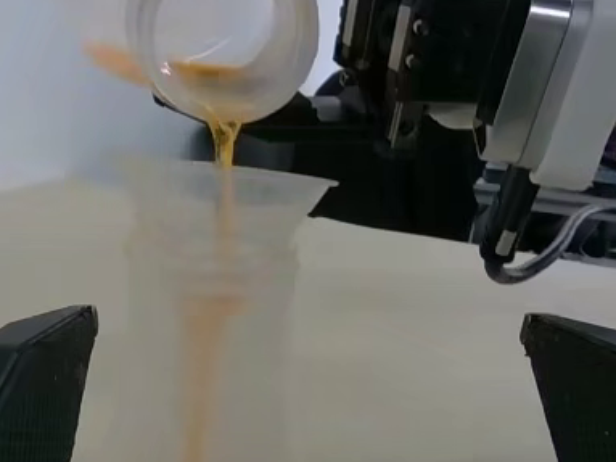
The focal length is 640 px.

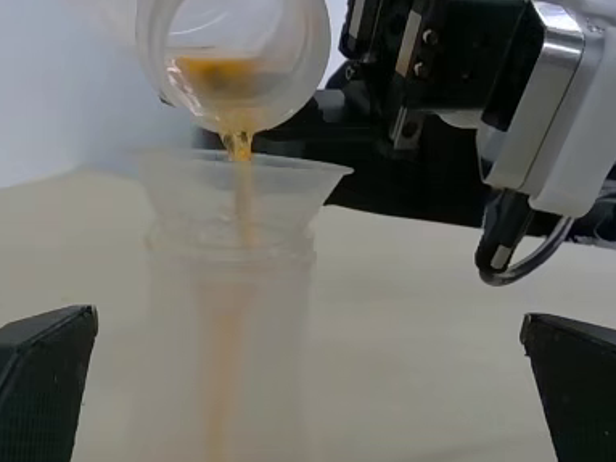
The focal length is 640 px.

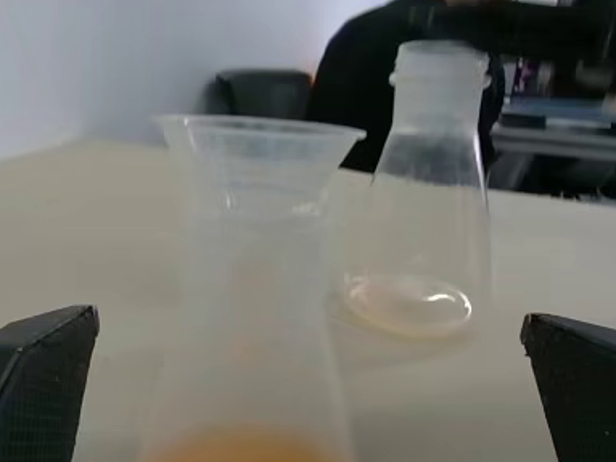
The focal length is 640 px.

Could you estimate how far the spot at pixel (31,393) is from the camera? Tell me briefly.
Its depth is about 6.9 cm.
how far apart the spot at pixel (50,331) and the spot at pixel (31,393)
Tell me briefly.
Just about 1.3 cm.
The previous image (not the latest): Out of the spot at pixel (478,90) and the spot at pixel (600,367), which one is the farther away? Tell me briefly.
That's the spot at pixel (478,90).
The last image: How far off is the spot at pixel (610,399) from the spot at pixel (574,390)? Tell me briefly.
Estimated: 0.9 cm.
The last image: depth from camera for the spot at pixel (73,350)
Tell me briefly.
It's about 8.7 cm away.
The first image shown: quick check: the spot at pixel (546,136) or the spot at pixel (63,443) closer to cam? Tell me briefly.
That's the spot at pixel (63,443).
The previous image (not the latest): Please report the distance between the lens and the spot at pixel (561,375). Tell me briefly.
9.0 cm from the camera.
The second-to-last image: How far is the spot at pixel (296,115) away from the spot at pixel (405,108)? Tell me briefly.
About 4.2 cm, straight-line.
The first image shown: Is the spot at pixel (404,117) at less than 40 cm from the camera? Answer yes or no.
yes
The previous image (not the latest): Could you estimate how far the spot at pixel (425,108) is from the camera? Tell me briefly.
Around 19.0 cm.
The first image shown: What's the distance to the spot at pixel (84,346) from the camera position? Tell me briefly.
Somewhere near 9.3 cm.
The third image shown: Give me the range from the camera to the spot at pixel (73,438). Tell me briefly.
Estimated at 8.7 cm.
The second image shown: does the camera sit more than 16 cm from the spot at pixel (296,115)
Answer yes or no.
yes
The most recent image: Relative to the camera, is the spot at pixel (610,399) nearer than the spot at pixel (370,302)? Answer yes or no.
yes
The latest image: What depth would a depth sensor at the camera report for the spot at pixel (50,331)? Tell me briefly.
8.0 cm or so.
